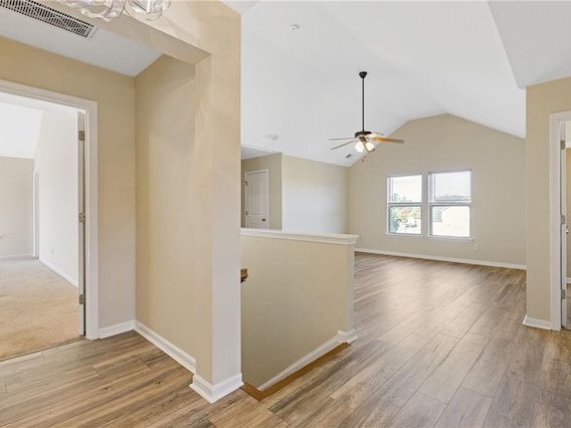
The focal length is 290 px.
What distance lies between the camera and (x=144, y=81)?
9.15ft

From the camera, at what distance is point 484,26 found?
216 cm

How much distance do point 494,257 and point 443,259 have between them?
38.8 inches

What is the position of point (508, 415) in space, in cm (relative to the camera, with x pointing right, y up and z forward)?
(130, -117, 161)

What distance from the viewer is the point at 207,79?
6.03 feet

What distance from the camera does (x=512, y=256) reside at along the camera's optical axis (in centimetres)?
566

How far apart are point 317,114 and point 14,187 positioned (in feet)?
25.6

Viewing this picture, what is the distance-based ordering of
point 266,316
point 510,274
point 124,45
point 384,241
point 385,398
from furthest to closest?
1. point 384,241
2. point 510,274
3. point 266,316
4. point 124,45
5. point 385,398

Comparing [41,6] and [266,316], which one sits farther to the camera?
[266,316]

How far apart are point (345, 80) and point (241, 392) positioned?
4713mm

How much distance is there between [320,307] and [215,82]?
7.68 ft

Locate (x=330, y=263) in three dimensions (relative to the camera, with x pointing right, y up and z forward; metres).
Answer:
(0.47, -0.51, 2.94)

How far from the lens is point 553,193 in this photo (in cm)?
272

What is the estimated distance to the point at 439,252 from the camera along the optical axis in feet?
21.7

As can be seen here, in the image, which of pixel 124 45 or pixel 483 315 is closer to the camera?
pixel 124 45

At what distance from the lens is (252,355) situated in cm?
397

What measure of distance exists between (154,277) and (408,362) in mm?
2268

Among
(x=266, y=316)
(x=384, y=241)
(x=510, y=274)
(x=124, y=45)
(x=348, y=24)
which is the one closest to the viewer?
(x=124, y=45)

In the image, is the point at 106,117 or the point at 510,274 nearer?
the point at 106,117

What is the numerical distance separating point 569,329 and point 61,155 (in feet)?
23.9

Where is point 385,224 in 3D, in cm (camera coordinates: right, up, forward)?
(269, -28, 755)

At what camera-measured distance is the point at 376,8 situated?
2422 millimetres

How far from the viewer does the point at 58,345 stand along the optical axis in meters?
2.59
